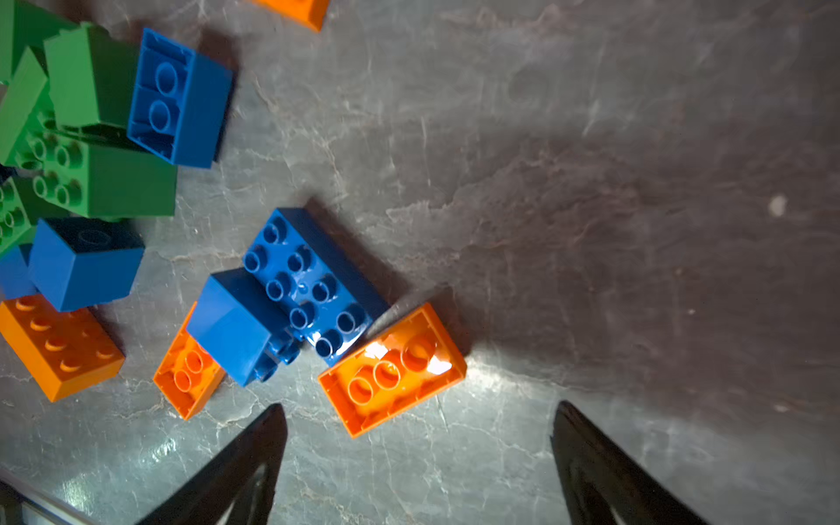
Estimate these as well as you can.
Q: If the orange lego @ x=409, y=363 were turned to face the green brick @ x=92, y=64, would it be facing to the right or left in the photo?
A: left
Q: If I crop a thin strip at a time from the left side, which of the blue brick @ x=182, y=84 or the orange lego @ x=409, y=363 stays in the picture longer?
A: the orange lego
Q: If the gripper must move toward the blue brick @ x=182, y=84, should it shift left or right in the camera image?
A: left
